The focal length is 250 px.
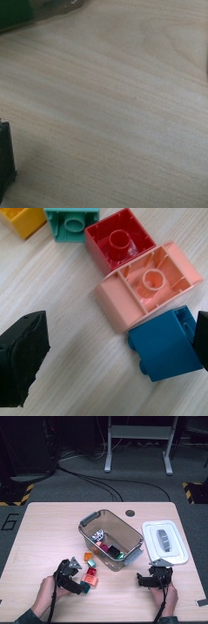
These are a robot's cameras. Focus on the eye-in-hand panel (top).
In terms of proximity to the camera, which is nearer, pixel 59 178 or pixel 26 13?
pixel 59 178

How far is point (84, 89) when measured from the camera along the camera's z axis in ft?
0.380

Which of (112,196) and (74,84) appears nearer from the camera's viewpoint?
(112,196)

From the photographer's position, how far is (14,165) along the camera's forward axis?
0.310 ft

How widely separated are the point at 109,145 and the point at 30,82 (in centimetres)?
4.8

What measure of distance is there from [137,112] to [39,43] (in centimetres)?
6.2

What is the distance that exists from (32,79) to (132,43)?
0.052m

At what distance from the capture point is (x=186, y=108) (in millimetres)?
110

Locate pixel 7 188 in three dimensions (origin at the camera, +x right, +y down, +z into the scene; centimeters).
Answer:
(-3.6, 3.2, 9.4)

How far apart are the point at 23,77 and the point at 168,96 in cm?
6.7

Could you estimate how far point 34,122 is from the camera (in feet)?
0.354

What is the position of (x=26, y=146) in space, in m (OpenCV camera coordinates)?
(-0.031, 0.017, 0.102)

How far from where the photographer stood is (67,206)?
9.0cm

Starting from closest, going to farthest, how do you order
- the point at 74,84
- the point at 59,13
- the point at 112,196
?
1. the point at 112,196
2. the point at 74,84
3. the point at 59,13

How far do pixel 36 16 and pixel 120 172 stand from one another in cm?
9.3

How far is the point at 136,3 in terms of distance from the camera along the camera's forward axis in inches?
5.66

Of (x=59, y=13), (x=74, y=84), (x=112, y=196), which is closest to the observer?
(x=112, y=196)

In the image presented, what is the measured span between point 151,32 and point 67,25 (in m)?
0.044

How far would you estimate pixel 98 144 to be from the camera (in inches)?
4.03

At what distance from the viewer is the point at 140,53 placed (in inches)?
4.95

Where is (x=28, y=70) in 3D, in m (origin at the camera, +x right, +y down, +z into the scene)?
(-0.036, -0.016, 0.122)

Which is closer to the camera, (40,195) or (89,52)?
(40,195)

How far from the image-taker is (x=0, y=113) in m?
0.110
